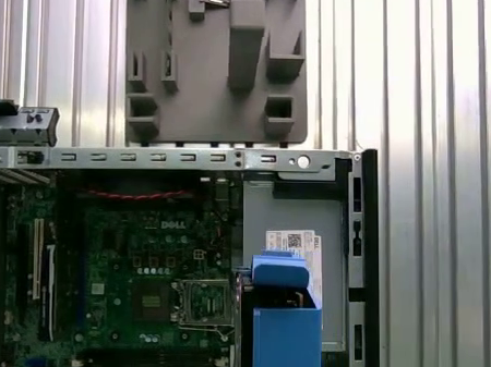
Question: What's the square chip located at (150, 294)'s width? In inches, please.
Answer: Close to 1.6 inches.

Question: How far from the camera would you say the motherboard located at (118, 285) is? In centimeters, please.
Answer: About 46.5 centimeters from the camera.

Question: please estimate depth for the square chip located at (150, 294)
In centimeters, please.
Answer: The camera is 46.5 centimeters from the square chip located at (150, 294).

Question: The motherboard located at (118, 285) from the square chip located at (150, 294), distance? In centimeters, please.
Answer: About 3.5 centimeters.

